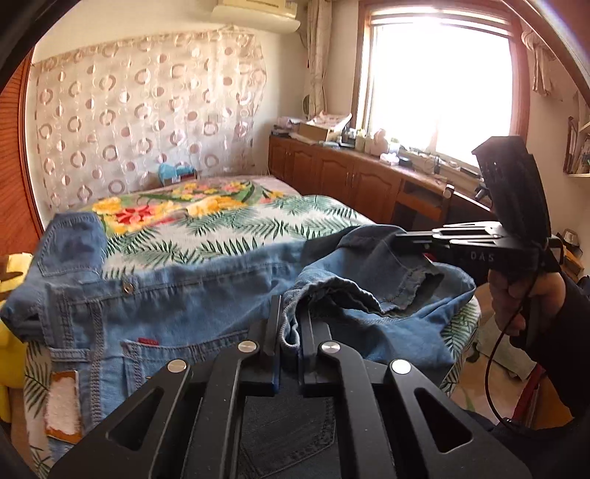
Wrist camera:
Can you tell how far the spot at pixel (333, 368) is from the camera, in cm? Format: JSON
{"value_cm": 7.1}
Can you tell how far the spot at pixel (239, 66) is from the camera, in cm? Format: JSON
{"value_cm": 147.7}
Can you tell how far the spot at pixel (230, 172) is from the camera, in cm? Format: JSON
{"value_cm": 197.3}
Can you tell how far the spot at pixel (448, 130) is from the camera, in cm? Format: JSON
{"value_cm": 120.9}
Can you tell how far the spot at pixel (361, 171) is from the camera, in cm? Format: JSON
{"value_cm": 140.9}
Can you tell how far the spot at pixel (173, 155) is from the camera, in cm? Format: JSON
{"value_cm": 161.6}
